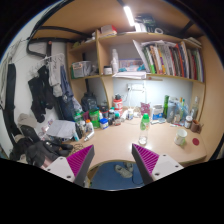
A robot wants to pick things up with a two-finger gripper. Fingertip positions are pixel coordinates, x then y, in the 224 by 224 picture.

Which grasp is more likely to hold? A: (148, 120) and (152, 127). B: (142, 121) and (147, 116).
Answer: B

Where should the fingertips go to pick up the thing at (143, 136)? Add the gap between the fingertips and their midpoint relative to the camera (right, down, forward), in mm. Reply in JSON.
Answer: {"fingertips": [[140, 119], [150, 118]], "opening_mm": 61, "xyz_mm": [206, 45, 506]}

